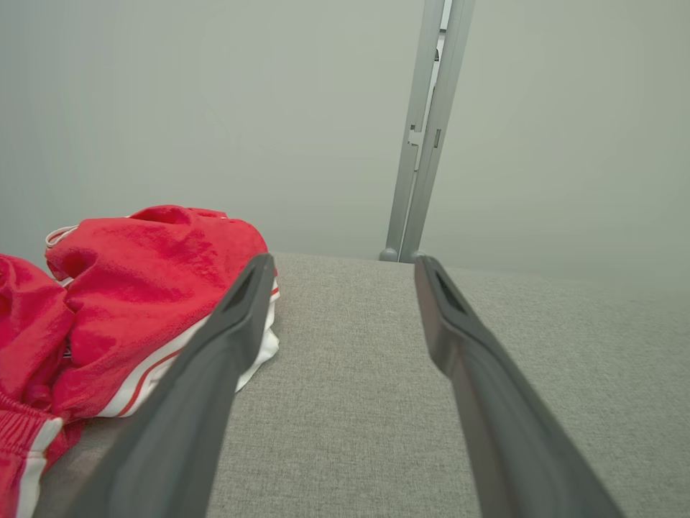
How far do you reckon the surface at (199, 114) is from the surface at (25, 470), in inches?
25.2 in

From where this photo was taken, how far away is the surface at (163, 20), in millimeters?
575 mm

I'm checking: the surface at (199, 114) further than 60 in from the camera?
No

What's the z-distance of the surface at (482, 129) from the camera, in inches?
26.0 in

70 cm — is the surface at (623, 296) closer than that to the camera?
Yes

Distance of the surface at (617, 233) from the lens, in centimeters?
75.4 cm

